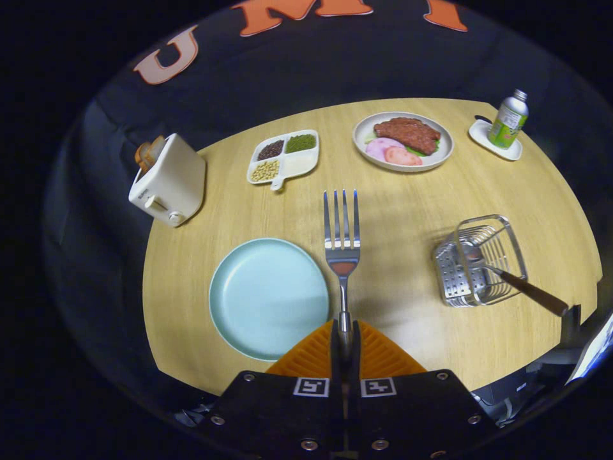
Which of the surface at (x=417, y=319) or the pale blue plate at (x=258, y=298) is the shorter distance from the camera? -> Closer: the surface at (x=417, y=319)
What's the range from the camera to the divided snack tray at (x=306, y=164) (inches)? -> Maybe 15.9 in.
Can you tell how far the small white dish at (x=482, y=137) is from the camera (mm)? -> Approximately 318 mm.
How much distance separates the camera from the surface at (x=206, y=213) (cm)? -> I'd say 46.2 cm.
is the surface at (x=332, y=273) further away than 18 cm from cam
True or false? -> true
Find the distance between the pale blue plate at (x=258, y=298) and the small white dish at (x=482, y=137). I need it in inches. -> Roughly 24.3 in.
